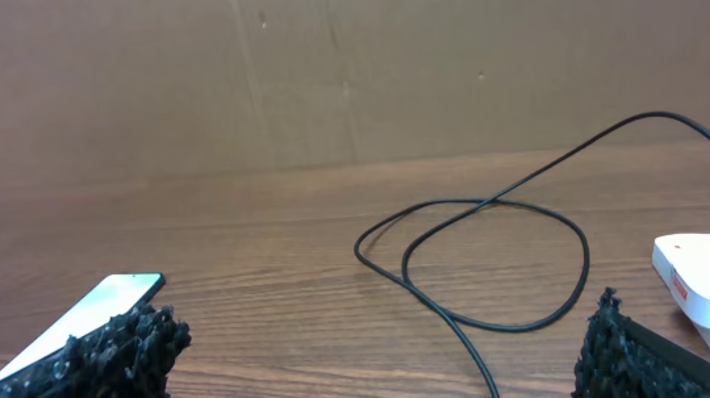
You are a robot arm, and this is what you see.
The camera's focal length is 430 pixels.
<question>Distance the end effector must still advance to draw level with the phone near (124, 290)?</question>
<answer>Approx. 27.3 centimetres.</answer>
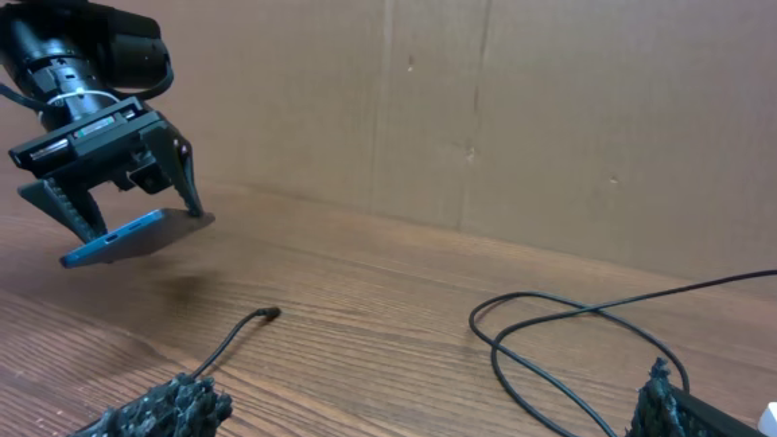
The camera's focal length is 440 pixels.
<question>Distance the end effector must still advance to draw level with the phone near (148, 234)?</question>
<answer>Approx. 22.6 centimetres.</answer>
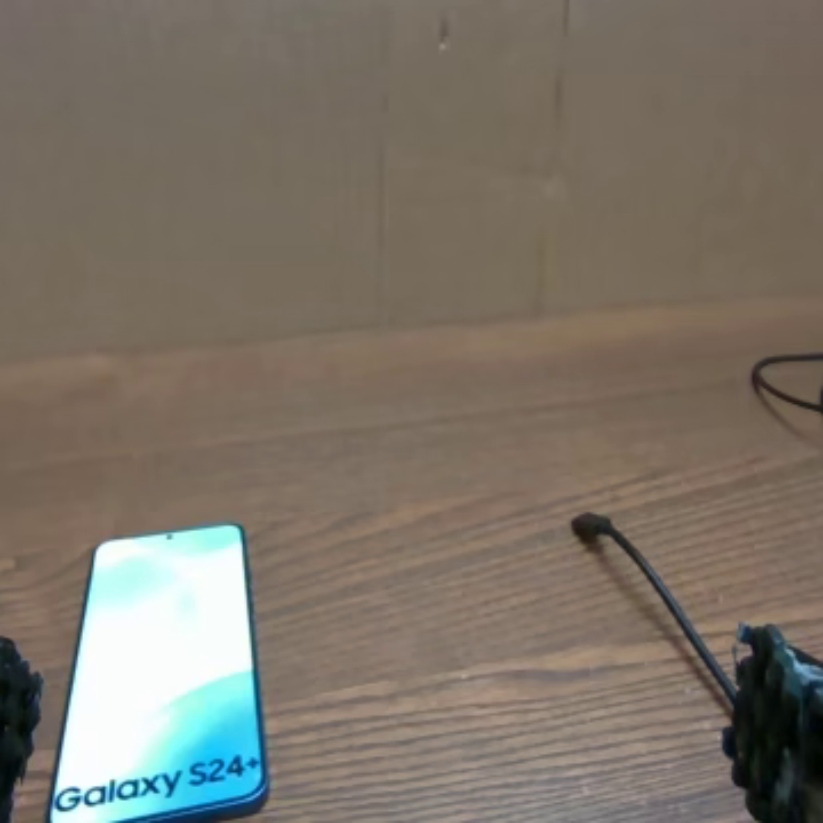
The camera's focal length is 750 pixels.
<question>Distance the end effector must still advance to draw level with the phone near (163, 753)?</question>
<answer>Approx. 11.7 centimetres.</answer>
